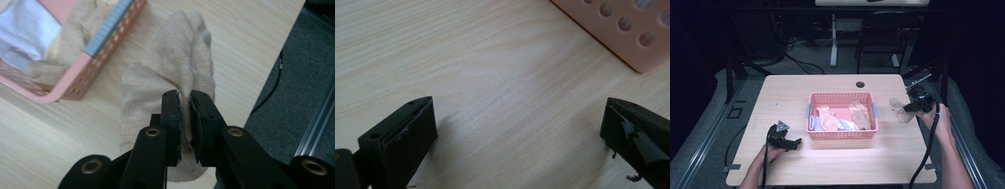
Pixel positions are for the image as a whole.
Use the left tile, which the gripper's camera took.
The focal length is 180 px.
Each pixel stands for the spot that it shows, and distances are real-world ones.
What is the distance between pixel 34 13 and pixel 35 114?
5.67 inches

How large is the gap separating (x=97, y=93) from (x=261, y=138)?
91.8 cm

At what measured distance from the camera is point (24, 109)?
24.6 centimetres

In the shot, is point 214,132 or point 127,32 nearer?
point 214,132

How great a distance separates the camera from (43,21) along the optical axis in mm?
254

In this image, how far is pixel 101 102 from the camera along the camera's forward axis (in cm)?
25.4

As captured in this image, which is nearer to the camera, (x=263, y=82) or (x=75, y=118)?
(x=75, y=118)

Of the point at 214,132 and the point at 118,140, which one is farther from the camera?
the point at 118,140

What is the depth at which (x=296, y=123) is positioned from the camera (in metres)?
0.94

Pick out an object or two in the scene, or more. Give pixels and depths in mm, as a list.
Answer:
- beige sock [176, 78]: 130 mm

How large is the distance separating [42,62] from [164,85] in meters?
0.15

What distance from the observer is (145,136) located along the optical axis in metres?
0.07

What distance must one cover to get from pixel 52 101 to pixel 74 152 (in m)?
0.10

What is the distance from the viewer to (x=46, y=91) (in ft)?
0.67

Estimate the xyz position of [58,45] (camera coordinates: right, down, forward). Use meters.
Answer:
(-0.152, -0.069, 0.247)

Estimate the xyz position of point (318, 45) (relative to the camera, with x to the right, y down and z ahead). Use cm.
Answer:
(86.4, -28.4, 99.8)

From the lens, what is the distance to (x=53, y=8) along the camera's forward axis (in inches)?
10.46

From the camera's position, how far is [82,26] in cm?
25.4
